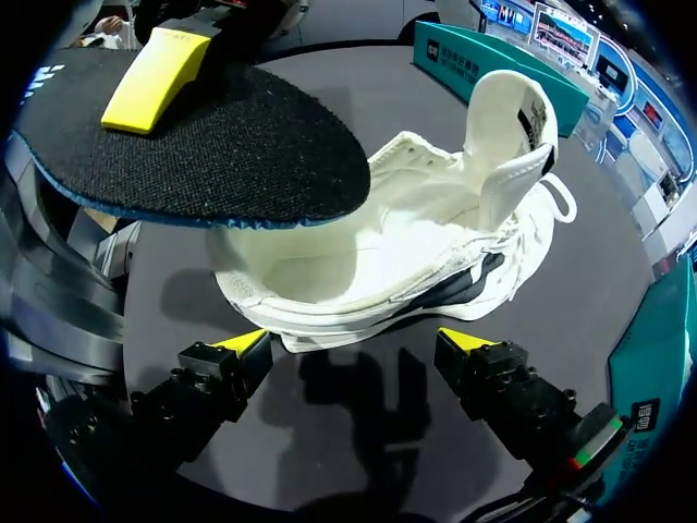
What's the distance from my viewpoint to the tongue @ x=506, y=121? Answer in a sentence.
That's 8 centimetres.

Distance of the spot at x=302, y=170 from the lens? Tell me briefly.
8 centimetres or so.

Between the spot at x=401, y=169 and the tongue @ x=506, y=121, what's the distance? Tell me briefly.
Best guess: 7 centimetres.

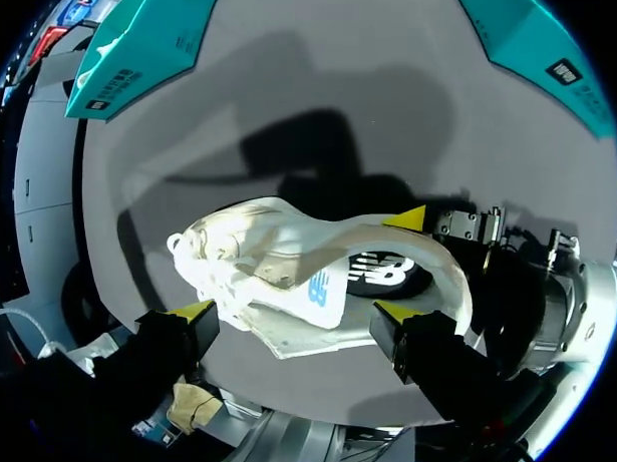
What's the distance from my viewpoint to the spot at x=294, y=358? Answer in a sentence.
That's 26 centimetres.

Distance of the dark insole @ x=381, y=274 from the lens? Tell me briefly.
17 centimetres or so.

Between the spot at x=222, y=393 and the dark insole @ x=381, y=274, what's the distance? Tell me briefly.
Best guess: 101 centimetres.

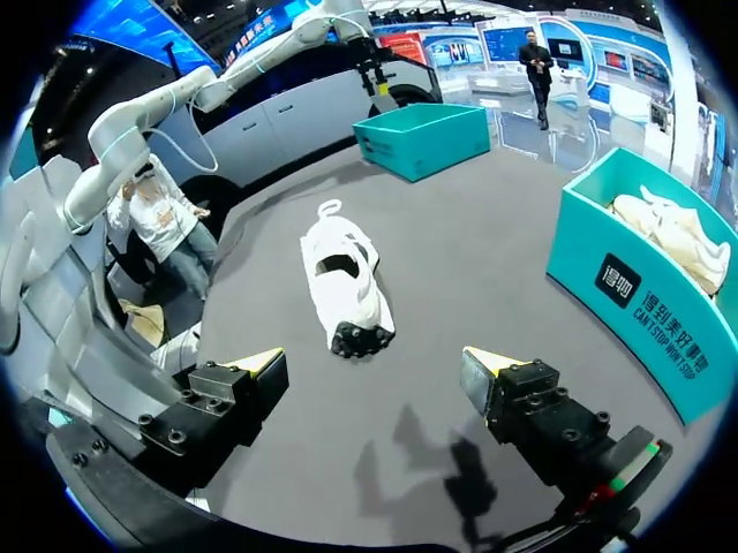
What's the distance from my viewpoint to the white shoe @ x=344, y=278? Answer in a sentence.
That's 25 centimetres.

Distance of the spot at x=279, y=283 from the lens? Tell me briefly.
47 centimetres or so.

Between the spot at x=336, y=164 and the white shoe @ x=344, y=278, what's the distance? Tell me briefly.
Best guess: 81 centimetres.

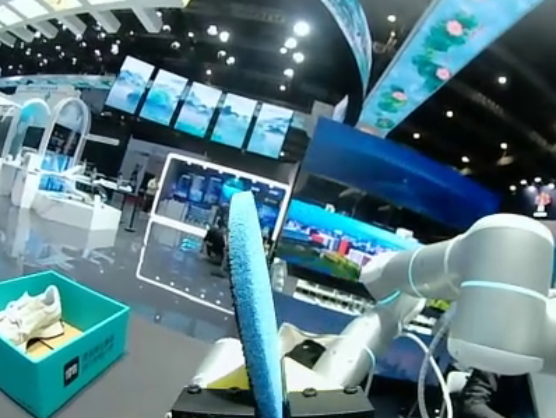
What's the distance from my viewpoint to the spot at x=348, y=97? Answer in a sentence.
That's 565 centimetres.

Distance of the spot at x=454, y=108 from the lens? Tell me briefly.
458 centimetres or so.

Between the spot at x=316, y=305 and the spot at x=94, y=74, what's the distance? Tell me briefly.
Best guess: 750 centimetres.

